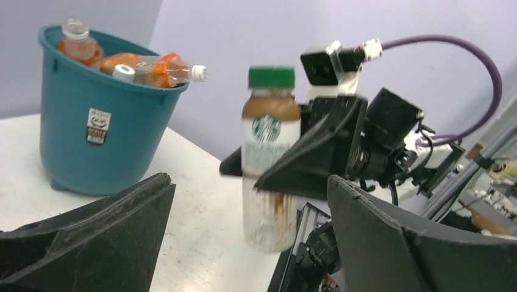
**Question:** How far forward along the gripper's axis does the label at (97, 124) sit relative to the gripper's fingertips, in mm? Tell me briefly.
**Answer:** Something like 214 millimetres.

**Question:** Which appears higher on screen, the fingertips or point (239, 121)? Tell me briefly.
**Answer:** In the image, point (239, 121) appears higher than the fingertips.

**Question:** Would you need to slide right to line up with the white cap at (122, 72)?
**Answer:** no

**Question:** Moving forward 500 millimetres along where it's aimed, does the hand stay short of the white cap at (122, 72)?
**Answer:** no

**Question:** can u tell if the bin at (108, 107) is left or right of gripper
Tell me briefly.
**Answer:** I'm going with left.

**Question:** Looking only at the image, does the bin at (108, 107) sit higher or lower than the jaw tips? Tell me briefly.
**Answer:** The bin at (108, 107) is higher in the image.

